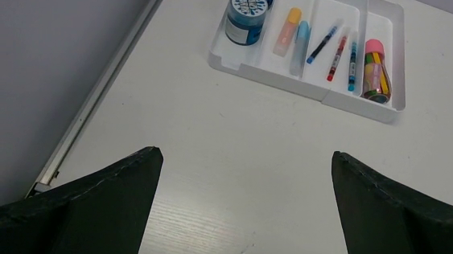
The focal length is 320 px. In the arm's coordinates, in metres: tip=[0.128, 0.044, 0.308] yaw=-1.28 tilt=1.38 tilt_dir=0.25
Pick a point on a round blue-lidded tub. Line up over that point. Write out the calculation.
Round blue-lidded tub: at (247, 8)
Spot straight below the gripper: (205, 241)
Gap right in the image ≈ 0.033 m
Gap up in the image ≈ 0.347 m
Image right, in the arm's axes = (cos(yaw), sin(yaw)) = (cos(-1.28), sin(-1.28)) = (0.287, -0.958)
Image up, in the arm's axes = (-sin(yaw), cos(yaw)) = (0.958, 0.287)
Move = gap right * image right + gap up * image up = 0.033 * (0.287, -0.958) + 0.347 * (0.958, 0.287) = (0.342, 0.068) m
Target = tip + move = (0.128, 0.044) + (0.342, 0.068) = (0.470, 0.112) m
Distance to move = sqrt(0.342^2 + 0.068^2) = 0.349 m
Lined up before moving (within 0.02 m)? 0.349 >= 0.02, so no
